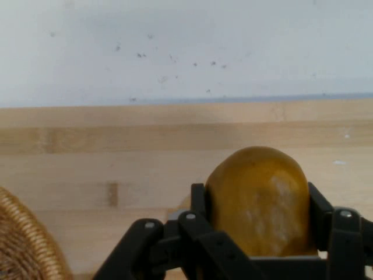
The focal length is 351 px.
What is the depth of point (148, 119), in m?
0.316
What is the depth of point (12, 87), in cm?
34.4
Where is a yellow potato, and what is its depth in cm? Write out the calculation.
Location: (261, 202)
Endpoints: (210, 210), (309, 197)
Apparent size = √((309 − 210)² + (210 − 197)²) = 100 px
Actual size ≈ 4.6 cm
Distance = focal length × actual size / apparent size = 351 × 4.6 / 100 = 16.1 cm
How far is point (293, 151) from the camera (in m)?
0.305
